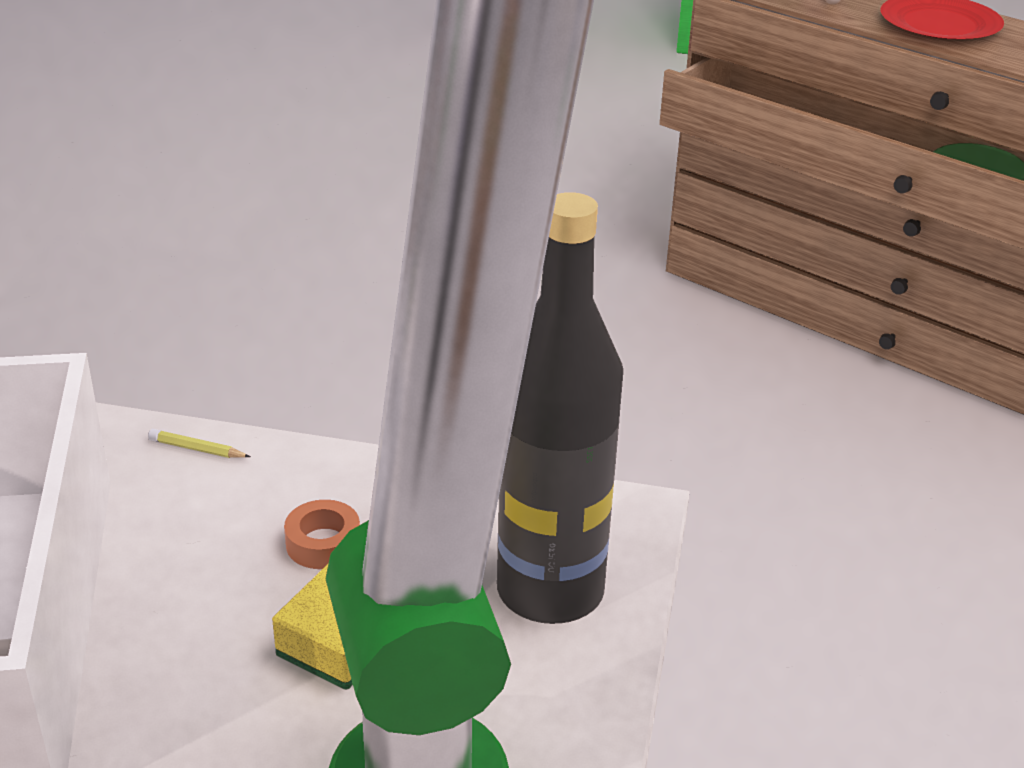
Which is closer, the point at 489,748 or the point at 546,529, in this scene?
the point at 489,748

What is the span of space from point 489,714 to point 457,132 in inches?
17.80

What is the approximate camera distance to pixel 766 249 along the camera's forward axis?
2.425m

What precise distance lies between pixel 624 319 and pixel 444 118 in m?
1.924

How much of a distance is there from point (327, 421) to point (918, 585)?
921 millimetres

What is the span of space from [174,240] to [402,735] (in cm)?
204.6

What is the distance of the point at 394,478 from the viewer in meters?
0.659

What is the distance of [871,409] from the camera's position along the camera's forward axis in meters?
2.271

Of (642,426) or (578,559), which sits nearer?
(578,559)

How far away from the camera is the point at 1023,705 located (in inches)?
69.59

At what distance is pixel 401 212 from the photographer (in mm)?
2765

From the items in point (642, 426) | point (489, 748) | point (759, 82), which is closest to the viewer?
point (489, 748)

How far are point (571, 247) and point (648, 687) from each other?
0.298m

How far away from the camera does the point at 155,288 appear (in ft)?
8.253

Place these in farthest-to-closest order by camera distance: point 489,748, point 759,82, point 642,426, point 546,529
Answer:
1. point 759,82
2. point 642,426
3. point 546,529
4. point 489,748

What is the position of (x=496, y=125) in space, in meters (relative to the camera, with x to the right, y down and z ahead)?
(-0.006, -0.102, 0.552)

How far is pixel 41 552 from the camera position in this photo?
32.48 inches

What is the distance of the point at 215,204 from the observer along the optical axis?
9.097ft

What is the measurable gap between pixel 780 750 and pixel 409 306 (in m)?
1.243

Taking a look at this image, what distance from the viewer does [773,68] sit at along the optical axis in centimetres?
225.5

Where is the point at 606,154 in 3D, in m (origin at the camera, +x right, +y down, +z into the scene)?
(0.202, -0.489, 2.993)

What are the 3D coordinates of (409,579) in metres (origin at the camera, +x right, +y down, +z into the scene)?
(-0.050, 0.095, 0.683)
